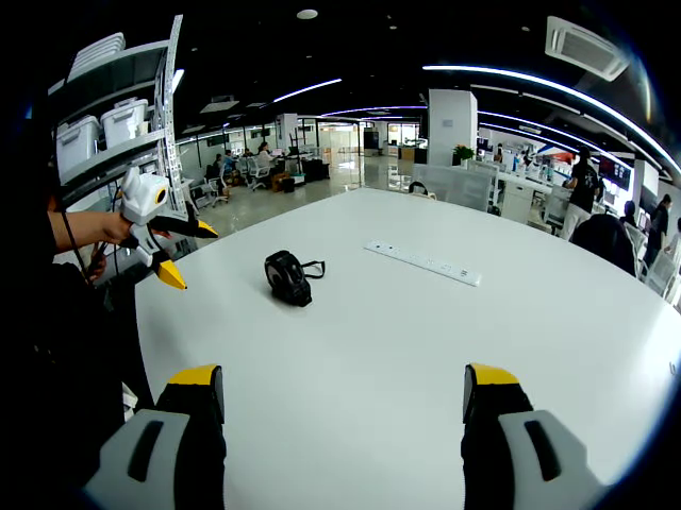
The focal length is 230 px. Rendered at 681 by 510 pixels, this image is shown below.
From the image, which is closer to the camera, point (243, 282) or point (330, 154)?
point (243, 282)

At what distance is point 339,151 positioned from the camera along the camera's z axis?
220.39 inches

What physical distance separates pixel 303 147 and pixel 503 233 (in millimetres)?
5693

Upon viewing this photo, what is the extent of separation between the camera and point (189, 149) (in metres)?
4.528

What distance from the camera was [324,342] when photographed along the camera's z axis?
327 mm

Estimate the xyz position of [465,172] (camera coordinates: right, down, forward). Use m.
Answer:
(0.626, -0.460, 0.973)

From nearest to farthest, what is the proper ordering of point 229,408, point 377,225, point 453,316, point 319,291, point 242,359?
point 229,408 → point 242,359 → point 453,316 → point 319,291 → point 377,225

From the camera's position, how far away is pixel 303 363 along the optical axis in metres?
0.292

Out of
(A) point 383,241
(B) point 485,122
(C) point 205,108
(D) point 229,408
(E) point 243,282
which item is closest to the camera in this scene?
(D) point 229,408

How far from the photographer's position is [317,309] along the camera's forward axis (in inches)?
15.48

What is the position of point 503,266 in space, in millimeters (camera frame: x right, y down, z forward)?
(417, 11, 481)

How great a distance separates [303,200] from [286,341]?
370.6cm

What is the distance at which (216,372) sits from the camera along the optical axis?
88 mm

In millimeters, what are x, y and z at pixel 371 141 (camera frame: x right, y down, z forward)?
(715, -3080, 5160)

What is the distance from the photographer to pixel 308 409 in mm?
230

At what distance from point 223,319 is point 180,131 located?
6.844 metres

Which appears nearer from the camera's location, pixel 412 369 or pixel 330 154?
pixel 412 369

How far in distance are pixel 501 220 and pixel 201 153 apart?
671.8 cm

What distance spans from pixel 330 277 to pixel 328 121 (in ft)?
20.401

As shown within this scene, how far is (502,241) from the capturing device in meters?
0.602

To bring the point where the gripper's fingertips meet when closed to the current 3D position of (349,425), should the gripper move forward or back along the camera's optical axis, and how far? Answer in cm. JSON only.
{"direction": "forward", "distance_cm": 8.6}

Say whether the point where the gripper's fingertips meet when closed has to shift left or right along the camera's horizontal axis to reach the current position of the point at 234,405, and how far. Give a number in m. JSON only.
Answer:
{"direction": "left", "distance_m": 0.147}

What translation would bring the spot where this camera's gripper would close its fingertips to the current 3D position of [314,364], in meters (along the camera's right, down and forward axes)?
(-0.046, 0.083, 0.166)

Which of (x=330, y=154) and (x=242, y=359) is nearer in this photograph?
(x=242, y=359)

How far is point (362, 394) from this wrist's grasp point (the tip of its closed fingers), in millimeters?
163

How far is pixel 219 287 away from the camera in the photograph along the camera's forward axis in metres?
0.457

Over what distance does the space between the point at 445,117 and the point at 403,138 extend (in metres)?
1.327
